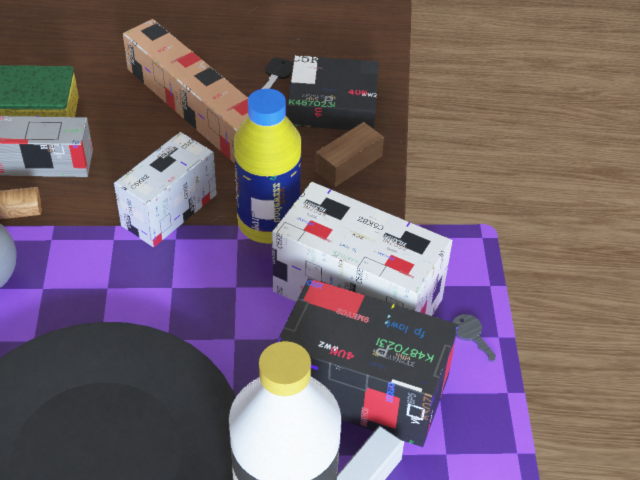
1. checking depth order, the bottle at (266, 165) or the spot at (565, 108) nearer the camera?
bottle at (266, 165)
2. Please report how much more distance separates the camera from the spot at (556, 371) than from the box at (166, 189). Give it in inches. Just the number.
37.1
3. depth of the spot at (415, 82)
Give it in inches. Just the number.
92.6
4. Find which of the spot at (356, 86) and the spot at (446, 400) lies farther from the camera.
spot at (356, 86)
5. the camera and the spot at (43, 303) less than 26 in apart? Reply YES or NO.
NO.
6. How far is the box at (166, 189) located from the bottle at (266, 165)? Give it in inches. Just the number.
3.7
